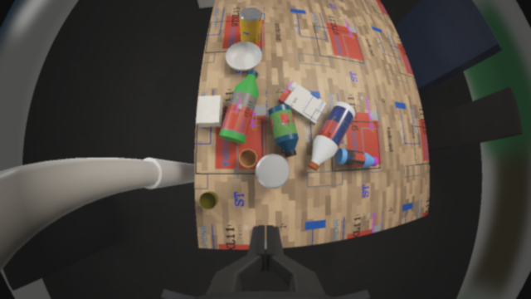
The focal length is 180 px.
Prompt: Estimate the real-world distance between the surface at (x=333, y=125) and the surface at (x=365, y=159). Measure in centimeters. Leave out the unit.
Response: 14.3

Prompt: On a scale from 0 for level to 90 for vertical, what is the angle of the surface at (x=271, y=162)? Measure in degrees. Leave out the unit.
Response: 0

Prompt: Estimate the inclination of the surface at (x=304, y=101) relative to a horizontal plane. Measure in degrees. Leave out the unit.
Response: 0

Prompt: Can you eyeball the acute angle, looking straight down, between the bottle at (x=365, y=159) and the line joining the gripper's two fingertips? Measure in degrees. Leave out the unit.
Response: 8

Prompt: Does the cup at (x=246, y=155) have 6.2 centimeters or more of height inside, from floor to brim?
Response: no

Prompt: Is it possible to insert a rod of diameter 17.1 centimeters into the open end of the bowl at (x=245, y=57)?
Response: no

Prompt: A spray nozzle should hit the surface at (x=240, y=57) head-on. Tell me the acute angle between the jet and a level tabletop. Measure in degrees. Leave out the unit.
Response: 89

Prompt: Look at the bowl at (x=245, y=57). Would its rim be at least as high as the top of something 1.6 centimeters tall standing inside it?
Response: yes

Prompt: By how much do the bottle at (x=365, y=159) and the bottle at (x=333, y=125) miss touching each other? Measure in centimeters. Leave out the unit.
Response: 1.2

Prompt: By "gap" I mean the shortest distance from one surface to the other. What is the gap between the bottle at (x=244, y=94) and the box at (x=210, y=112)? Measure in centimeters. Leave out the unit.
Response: 0.9

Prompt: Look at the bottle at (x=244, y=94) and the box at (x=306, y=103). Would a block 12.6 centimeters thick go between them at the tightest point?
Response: no

